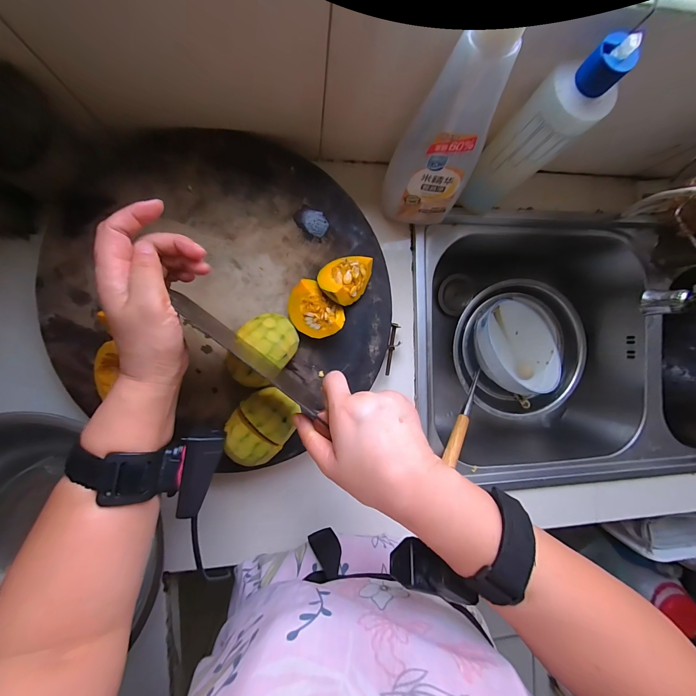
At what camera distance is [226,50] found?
37.1cm

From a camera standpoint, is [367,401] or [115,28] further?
[115,28]

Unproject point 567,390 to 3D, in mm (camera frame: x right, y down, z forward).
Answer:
(433, 84, 616)

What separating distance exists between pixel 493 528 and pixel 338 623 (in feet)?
0.444

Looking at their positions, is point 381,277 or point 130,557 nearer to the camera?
point 130,557

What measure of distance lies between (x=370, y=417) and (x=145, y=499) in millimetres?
178

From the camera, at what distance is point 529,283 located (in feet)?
1.946

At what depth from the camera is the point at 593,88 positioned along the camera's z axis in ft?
0.874

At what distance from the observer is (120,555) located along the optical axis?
0.715 feet

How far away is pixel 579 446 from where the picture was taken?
0.595m

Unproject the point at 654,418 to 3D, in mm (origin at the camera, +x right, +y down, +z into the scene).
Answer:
(511, 118, 522)

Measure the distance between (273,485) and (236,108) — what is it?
527mm

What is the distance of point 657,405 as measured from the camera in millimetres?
522

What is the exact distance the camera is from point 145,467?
0.229m

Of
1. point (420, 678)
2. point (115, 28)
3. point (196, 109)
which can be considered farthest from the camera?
point (196, 109)

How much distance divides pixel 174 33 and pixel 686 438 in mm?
940

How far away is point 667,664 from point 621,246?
1.815ft

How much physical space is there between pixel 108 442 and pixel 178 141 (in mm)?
335

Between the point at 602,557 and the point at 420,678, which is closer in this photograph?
the point at 420,678

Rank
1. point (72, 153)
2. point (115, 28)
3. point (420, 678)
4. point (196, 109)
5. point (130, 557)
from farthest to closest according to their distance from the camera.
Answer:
point (196, 109) > point (72, 153) > point (115, 28) > point (130, 557) > point (420, 678)

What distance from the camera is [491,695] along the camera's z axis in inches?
7.36

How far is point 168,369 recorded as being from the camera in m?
0.241

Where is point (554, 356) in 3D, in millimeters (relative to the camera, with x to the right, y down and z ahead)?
(405, 16, 615)
